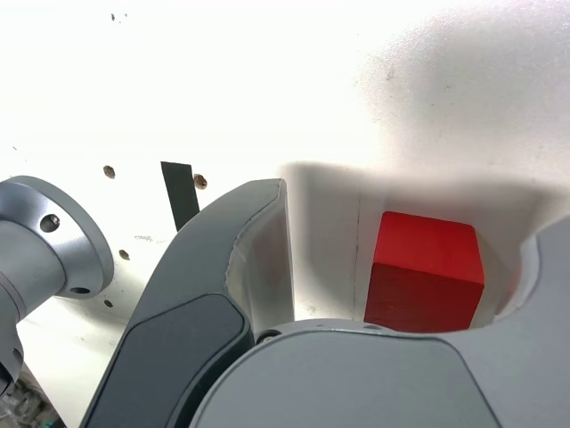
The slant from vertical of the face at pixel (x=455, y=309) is 85 deg.
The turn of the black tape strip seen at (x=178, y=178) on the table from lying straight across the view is 86 deg.
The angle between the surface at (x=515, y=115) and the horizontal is 0 deg.
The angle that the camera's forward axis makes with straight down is 36 deg.
